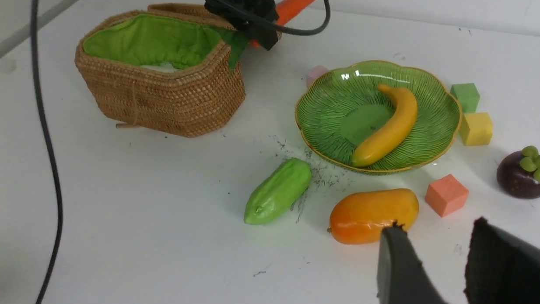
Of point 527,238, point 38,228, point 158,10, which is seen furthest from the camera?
point 158,10

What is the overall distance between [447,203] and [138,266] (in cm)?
41.3

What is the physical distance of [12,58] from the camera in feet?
3.14

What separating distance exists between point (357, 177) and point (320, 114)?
136 mm

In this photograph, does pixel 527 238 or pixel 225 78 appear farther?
pixel 225 78

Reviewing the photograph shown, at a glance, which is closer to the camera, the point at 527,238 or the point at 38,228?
the point at 527,238

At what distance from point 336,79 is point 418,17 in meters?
0.30

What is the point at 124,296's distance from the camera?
0.51 metres

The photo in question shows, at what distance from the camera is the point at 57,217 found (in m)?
0.61

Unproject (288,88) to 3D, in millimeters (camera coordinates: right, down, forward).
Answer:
(35, -119, 747)

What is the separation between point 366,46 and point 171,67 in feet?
1.27

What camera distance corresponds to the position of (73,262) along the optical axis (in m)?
0.56

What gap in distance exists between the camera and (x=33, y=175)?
0.68m

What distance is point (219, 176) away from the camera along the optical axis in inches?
24.48

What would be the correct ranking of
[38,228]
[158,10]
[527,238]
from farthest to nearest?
[158,10] > [38,228] > [527,238]

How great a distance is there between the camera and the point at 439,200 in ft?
1.68

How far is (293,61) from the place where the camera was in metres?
0.80

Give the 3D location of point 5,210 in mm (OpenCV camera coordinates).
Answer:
(-417, 92, 639)

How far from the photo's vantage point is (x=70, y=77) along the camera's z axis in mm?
865

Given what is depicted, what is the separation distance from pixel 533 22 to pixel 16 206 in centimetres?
97.6

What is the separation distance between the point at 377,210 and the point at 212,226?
23.0cm

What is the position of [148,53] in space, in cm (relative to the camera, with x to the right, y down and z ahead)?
(-22.7, -18.4, 75.8)

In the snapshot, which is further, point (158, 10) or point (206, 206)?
point (158, 10)
